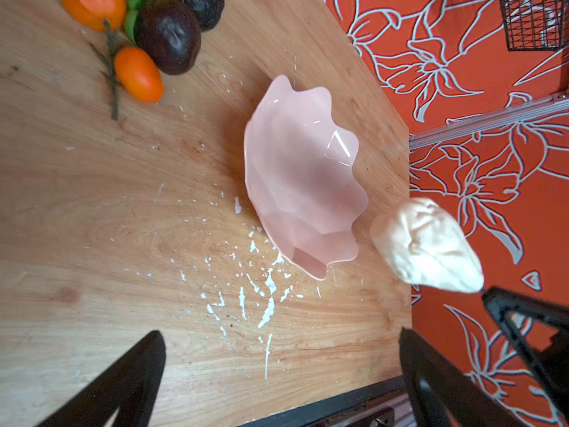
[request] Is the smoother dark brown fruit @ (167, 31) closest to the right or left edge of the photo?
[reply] Left
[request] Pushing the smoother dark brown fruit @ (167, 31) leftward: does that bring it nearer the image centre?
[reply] No
